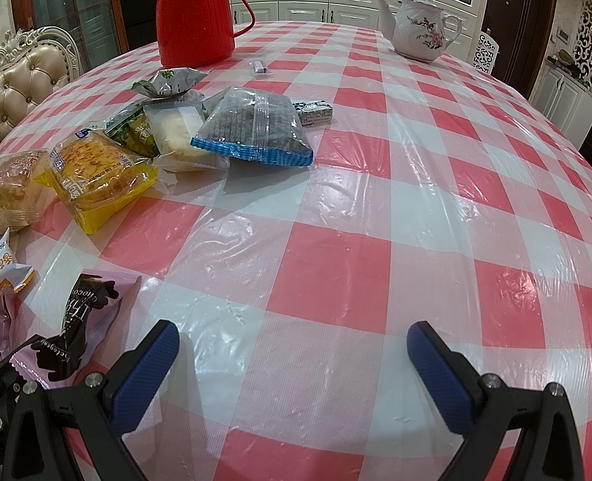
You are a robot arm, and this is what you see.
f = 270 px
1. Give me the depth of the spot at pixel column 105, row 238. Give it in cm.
14.3
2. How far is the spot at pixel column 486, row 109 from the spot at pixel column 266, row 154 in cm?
36.4
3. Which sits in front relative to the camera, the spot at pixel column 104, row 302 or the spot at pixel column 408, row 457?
spot at pixel column 408, row 457
